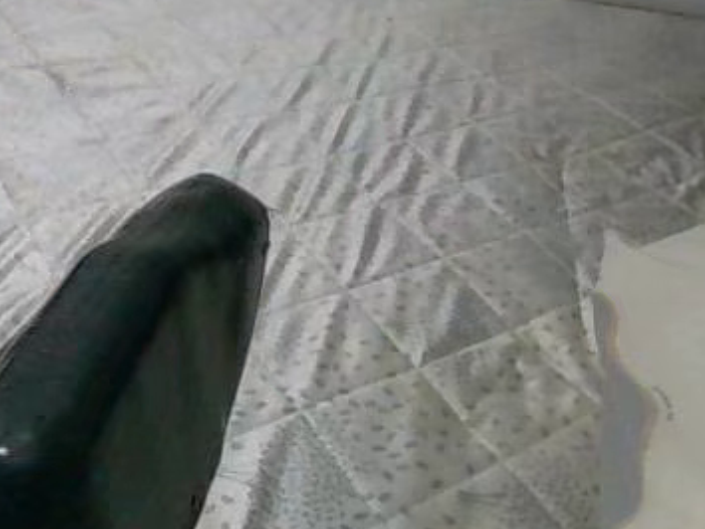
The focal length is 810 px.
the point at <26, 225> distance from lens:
719 mm.
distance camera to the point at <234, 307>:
93 mm.
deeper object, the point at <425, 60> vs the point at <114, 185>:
The point at <425, 60>.
